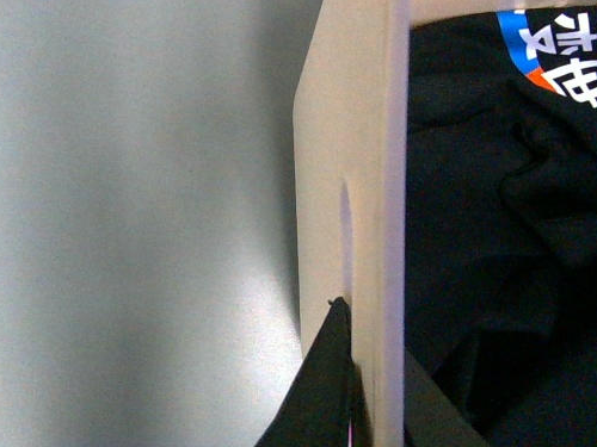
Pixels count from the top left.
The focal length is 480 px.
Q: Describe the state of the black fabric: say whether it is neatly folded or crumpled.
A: crumpled
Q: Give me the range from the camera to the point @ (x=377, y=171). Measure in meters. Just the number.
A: 0.068
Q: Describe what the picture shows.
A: A close-up view shows a pale beige edge running down the middle, with a plain grey surface on the left, crumpled black fabric with a white, blue and orange print on the right, and dark gripper fingers at the bottom.
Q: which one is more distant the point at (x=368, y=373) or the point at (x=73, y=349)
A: point at (x=73, y=349)
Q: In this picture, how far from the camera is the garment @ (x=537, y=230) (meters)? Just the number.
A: 0.242
